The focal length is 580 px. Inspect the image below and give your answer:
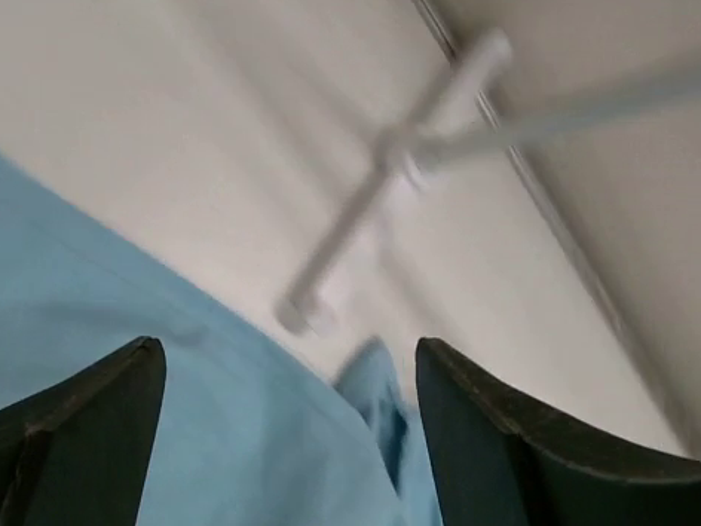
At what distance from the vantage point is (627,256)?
68.5 centimetres

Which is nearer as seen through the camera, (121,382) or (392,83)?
(121,382)

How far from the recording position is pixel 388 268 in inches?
19.33

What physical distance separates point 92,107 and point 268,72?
5.36 inches

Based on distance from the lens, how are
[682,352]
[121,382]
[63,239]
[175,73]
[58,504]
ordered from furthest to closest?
1. [682,352]
2. [175,73]
3. [63,239]
4. [121,382]
5. [58,504]

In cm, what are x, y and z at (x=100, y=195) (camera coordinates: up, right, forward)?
(4.2, -15.5, 35.0)

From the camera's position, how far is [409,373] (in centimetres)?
49.4

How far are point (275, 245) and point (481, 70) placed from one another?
28.0cm

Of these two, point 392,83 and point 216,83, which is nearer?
point 216,83

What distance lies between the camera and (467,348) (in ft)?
1.775

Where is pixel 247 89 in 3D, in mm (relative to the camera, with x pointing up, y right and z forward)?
(126, -76, 423)

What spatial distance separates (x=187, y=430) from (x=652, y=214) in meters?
0.522

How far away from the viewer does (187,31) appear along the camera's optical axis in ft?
1.308

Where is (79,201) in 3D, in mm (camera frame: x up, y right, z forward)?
(37, -164, 342)

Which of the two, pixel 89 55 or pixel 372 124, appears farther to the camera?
pixel 372 124

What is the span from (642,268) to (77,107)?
612 mm

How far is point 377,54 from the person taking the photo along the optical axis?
507 millimetres

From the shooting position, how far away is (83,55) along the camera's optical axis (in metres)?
0.353

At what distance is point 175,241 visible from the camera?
0.378 m

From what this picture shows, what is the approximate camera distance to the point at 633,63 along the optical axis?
53.6 cm

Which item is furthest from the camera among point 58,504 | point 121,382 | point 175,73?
point 175,73

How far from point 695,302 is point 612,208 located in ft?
0.498

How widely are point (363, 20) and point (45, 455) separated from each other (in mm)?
484
